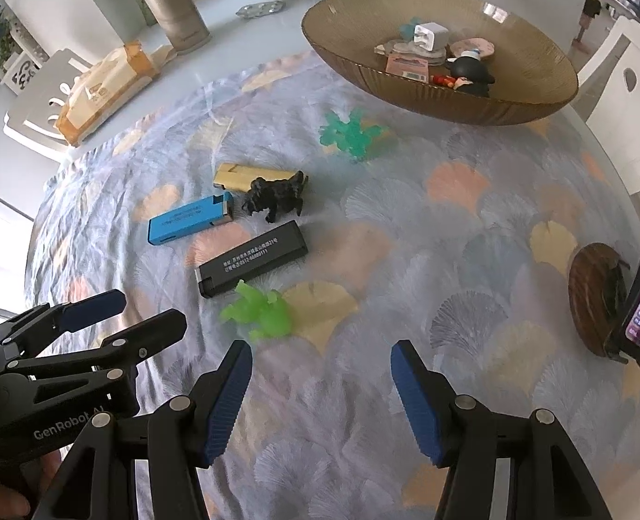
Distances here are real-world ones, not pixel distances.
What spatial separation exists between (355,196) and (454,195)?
74 millimetres

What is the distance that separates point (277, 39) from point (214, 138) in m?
0.207

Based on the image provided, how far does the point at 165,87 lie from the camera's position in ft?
1.070

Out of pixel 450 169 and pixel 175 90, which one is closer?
pixel 450 169

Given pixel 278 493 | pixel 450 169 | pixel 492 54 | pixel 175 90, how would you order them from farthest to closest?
1. pixel 175 90
2. pixel 492 54
3. pixel 450 169
4. pixel 278 493

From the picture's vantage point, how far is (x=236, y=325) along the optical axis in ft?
0.610

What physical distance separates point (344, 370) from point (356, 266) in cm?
6.7

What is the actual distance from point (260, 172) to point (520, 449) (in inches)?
8.82

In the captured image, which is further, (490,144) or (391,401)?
(490,144)

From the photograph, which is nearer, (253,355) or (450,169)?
(253,355)

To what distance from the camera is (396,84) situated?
0.508ft

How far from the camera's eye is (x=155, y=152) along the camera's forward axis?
0.265 m

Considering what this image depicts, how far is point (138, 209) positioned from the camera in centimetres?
24.1

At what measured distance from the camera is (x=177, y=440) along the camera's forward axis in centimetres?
5.4

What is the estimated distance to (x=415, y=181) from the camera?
0.658ft

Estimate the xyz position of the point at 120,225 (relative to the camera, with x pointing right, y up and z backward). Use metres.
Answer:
(-0.201, 0.037, -0.239)

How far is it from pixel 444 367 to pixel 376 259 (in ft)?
0.269

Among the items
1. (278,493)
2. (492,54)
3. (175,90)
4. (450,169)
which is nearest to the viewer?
(278,493)

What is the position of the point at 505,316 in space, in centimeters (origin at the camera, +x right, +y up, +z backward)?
(12.1, -3.5, -15.7)

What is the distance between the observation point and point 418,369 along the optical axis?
89 mm

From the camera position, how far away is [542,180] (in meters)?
0.184

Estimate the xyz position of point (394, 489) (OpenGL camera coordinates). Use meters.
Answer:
(0.046, -0.141, -0.132)

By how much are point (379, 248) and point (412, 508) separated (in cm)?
17.7
